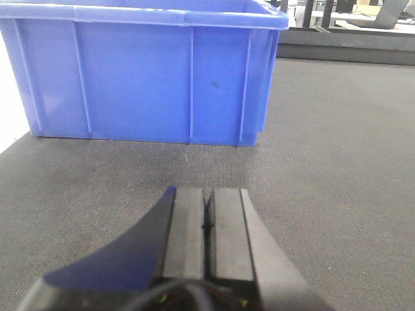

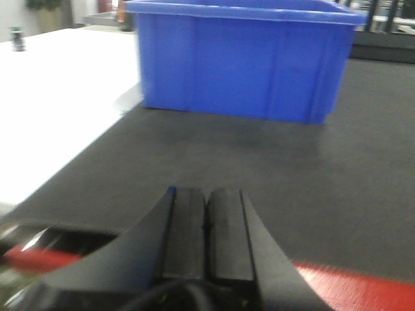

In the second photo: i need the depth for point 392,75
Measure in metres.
0.90m
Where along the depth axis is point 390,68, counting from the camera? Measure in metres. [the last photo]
0.98m
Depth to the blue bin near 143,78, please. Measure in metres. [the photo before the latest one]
0.39m
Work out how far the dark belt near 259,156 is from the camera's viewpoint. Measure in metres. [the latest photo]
0.43m
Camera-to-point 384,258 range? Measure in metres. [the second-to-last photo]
0.27m
